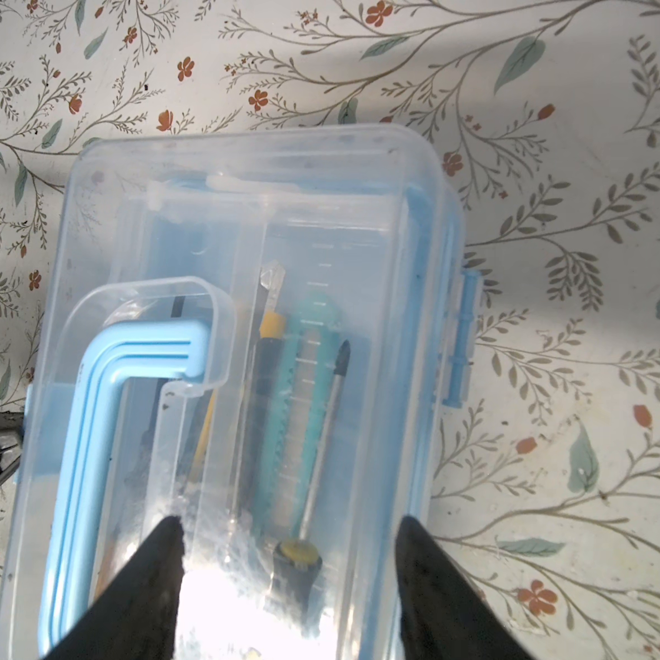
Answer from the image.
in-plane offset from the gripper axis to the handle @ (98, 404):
Left: 6.5 centimetres / up: 0.6 centimetres.
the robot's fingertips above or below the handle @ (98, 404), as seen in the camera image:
Below.
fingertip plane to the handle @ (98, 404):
4.4 centimetres.
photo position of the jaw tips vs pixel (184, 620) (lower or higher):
Higher.
